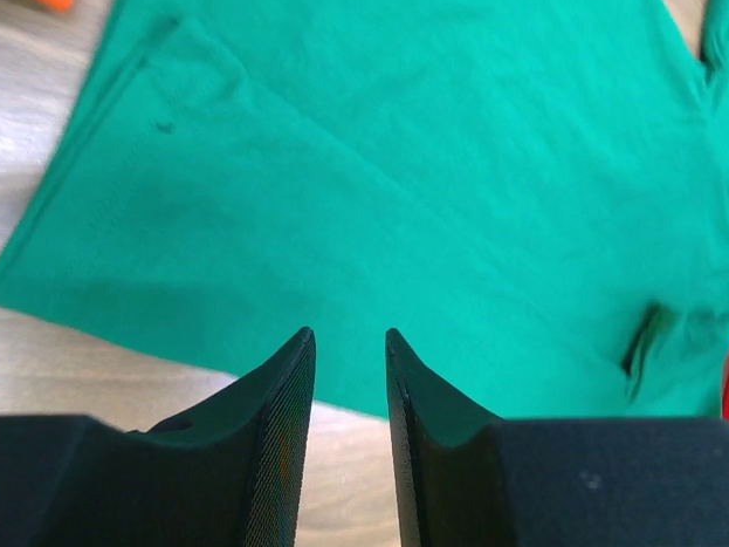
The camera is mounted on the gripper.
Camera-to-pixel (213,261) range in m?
0.196 meters.
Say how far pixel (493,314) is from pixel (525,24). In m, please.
0.172 meters.
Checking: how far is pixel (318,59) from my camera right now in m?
0.207 meters.
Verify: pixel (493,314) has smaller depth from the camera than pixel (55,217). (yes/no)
No.
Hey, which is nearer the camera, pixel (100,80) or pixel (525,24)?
Pixel (100,80).
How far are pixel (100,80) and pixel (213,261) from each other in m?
0.078 meters.
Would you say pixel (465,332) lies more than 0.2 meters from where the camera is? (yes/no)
Yes.
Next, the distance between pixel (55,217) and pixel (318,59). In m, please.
0.126 meters.
